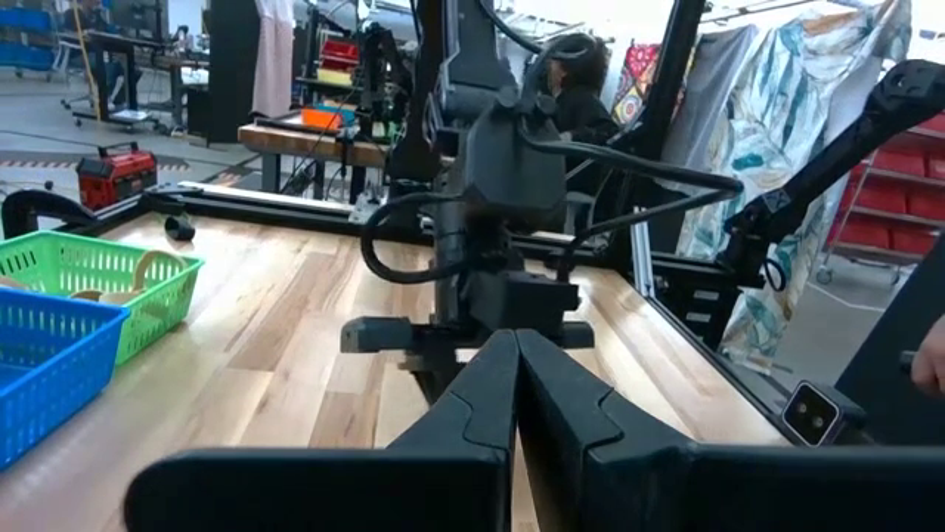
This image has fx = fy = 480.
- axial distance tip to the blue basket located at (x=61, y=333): 19.9 centimetres
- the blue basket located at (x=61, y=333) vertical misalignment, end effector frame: Down by 9.9 centimetres
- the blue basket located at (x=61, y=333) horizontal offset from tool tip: Left by 30.1 centimetres
